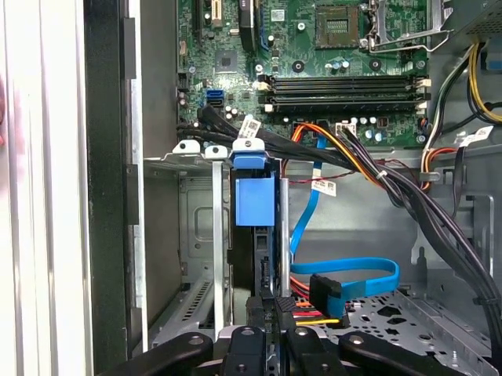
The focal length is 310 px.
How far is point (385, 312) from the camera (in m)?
0.273
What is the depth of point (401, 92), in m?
0.294
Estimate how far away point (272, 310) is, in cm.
15.2
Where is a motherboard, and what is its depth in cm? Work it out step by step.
Position in the image: (286, 63)
Edges: (178, 73), (427, 73)
Apparent size = 427 - 178 = 249 px
Actual size ≈ 24.3 cm
Distance from the camera = focal length * actual size / apparent size = 310 * 24.3 / 249 = 30.3 cm
